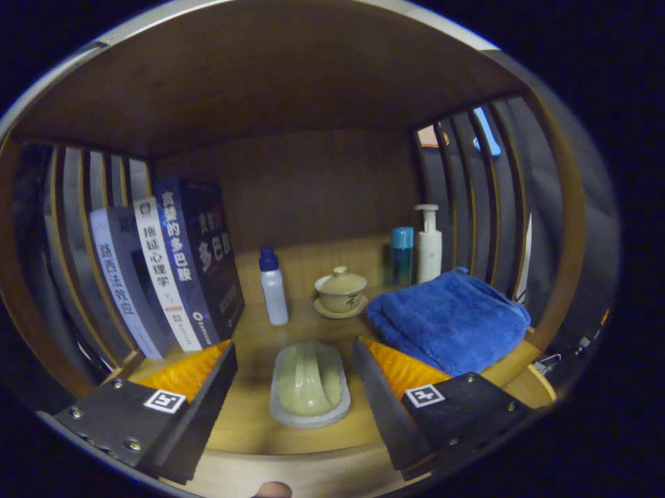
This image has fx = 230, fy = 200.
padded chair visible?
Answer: No.
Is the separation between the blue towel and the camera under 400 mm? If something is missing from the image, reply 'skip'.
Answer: Yes.
